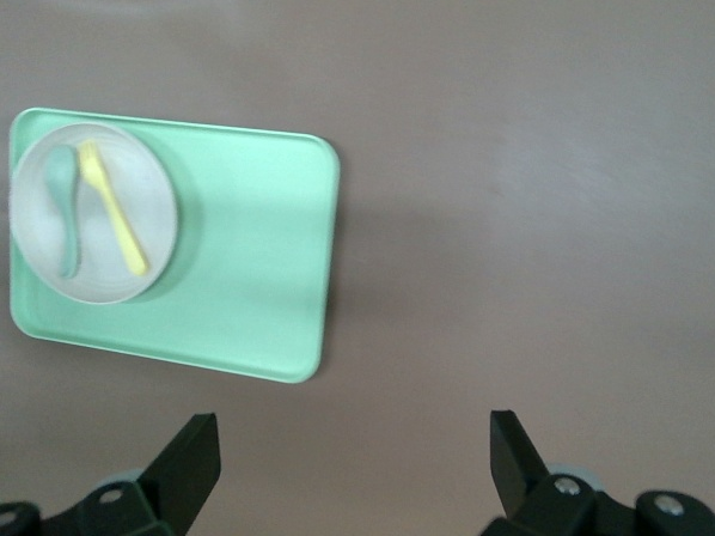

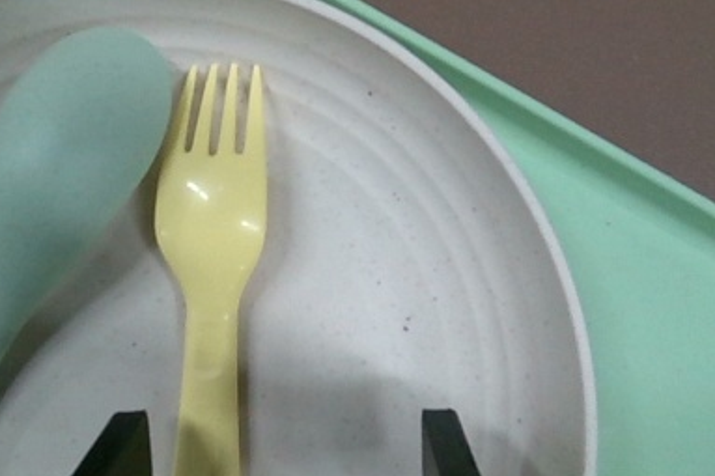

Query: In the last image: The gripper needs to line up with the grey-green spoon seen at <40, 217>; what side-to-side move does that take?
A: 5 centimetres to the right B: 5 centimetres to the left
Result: B
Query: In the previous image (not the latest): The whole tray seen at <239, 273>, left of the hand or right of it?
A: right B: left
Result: B
